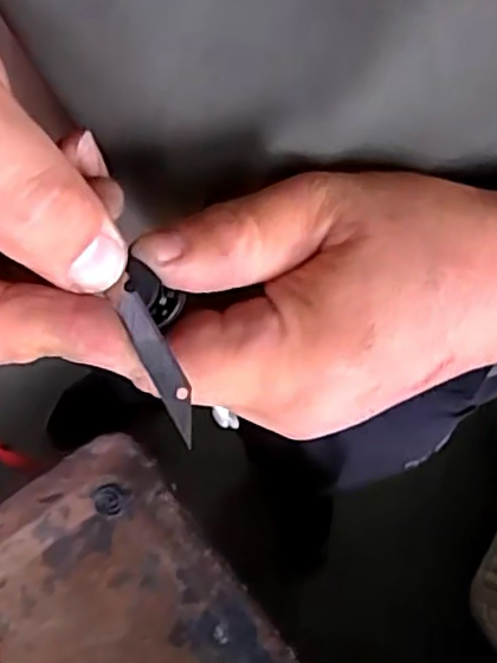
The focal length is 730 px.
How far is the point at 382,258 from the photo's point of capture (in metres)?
0.211

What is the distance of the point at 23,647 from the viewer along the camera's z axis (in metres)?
0.470

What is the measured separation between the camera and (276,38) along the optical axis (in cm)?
21.1

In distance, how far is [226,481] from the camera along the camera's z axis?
1.205 m

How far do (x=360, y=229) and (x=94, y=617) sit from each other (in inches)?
14.81

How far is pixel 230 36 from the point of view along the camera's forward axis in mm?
216

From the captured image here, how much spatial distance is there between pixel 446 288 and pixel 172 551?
33.3cm

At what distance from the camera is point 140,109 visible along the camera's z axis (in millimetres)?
240

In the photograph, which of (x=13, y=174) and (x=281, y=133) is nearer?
(x=13, y=174)

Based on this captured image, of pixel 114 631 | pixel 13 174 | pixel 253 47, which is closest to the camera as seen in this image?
pixel 13 174

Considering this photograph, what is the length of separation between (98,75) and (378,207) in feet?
0.318

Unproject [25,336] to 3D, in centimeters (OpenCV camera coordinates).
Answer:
(-6.0, 0.2, 19.3)

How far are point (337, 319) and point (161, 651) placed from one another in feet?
1.156

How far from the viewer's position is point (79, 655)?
473mm

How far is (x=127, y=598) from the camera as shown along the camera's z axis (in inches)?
19.15

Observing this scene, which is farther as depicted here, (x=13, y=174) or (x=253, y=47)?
(x=253, y=47)

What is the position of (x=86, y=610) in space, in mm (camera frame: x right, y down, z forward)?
(-112, 193, 483)

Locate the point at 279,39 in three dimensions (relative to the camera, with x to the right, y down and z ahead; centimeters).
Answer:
(0.8, -7.9, 21.1)

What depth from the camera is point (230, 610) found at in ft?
1.554

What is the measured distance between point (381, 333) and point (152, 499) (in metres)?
0.323

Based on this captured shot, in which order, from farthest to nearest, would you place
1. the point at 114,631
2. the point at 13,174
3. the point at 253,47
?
the point at 114,631 > the point at 253,47 > the point at 13,174

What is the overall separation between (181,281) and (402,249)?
6.3 centimetres
